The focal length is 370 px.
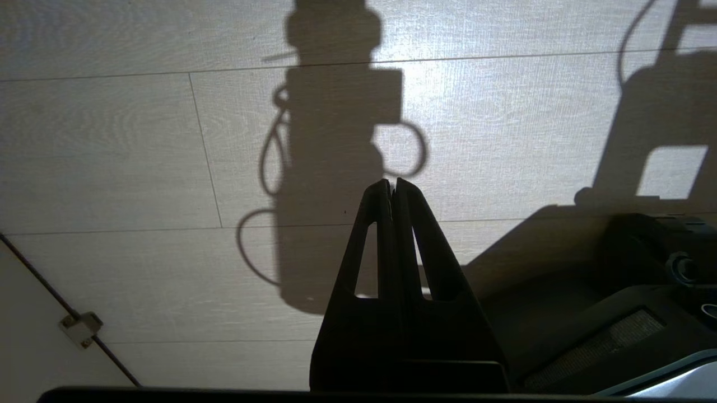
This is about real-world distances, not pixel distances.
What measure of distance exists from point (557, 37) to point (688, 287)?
26.7cm

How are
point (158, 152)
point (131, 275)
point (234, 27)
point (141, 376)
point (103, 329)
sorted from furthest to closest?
point (141, 376), point (103, 329), point (131, 275), point (158, 152), point (234, 27)

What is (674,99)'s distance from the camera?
0.404m

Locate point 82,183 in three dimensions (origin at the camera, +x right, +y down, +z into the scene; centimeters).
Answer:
(-35.4, -3.0, 46.4)

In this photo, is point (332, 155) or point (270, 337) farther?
point (270, 337)

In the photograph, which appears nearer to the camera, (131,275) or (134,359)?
(131,275)

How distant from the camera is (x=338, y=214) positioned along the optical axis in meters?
0.470

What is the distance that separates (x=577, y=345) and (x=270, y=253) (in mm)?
363

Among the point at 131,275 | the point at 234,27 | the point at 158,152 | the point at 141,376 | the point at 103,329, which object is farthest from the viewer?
the point at 141,376

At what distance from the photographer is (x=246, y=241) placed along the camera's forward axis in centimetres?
48.9

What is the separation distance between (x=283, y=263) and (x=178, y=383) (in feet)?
1.060

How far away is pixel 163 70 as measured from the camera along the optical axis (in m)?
0.406

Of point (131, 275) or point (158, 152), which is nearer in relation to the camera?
point (158, 152)

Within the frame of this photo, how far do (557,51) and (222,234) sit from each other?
1.493 feet

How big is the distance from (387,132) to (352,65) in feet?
0.275

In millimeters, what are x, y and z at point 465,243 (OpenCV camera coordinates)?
(140, 49, 482)

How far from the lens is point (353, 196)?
1.507 feet

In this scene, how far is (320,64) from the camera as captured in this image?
39.9cm

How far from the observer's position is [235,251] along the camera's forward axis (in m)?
0.496

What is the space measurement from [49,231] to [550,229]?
0.671 metres

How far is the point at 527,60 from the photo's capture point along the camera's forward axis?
39.3 cm

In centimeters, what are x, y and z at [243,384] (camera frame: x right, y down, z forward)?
(-19.4, 29.8, 60.8)

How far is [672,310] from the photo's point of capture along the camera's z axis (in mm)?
274
